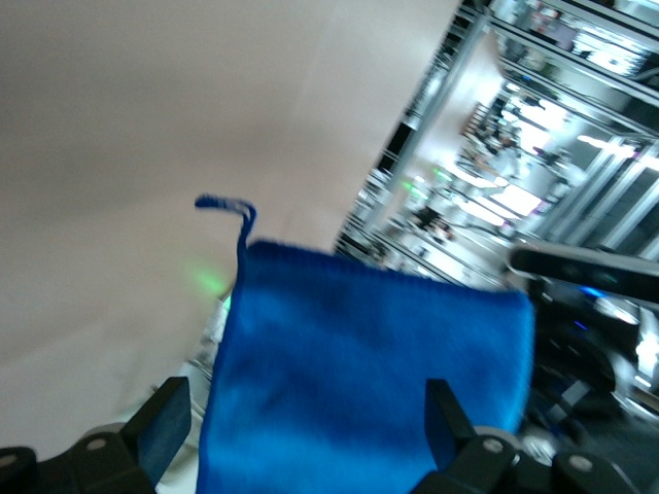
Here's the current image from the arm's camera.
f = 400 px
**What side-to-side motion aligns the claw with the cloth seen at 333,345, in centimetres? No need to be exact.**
My estimate is 1 cm to the right.

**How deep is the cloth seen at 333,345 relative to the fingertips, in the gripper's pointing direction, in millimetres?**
22 mm.

